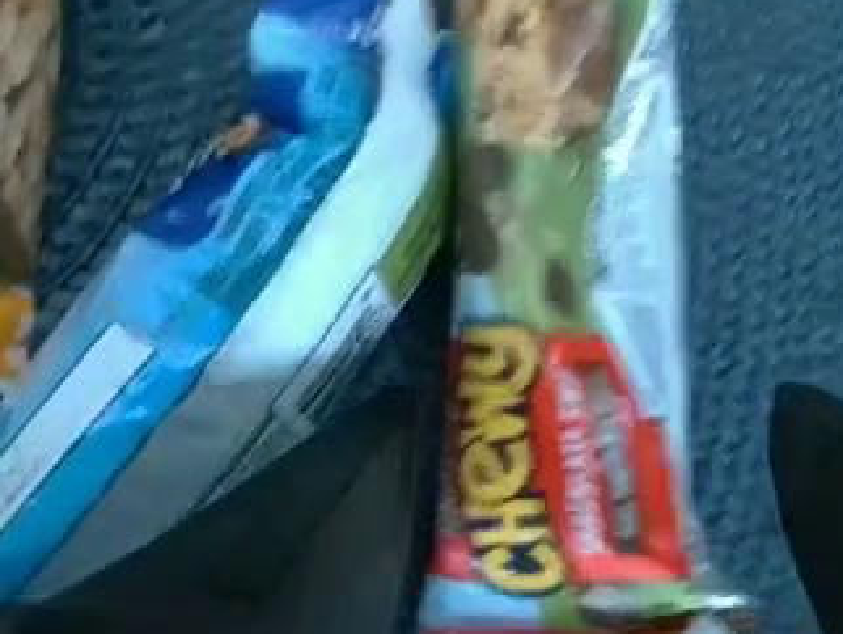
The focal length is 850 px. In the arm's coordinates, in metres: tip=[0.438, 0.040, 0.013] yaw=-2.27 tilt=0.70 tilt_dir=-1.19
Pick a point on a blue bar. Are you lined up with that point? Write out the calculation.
Blue bar: at (189, 323)
Spot straight below the gripper: (591, 417)
Error right in the image ≈ -0.050 m
Error up in the image ≈ 0.008 m
Image right, in the arm's axes = (cos(yaw), sin(yaw)) = (cos(-2.27), sin(-2.27)) = (-0.644, -0.765)
Image up, in the arm's axes = (-sin(yaw), cos(yaw)) = (0.765, -0.644)
Move = error right × image right + error up × image up = -0.050 × (-0.644, -0.765) + 0.008 × (0.765, -0.644) = (0.038, 0.033) m
New position = tip + move = (0.438, 0.040) + (0.038, 0.033) = (0.476, 0.073) m
Length of the move = √(0.038² + 0.033²) = 0.050 m
Lined up (within 0.02 m)? 0.050 ≥ 0.02, so no
